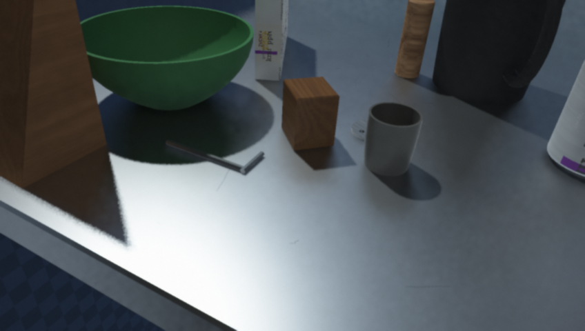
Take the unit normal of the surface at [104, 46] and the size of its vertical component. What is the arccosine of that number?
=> 61 deg
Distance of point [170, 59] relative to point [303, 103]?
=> 0.159 m
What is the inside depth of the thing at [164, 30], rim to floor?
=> 0.051 m
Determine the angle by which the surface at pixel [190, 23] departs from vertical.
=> 17 deg
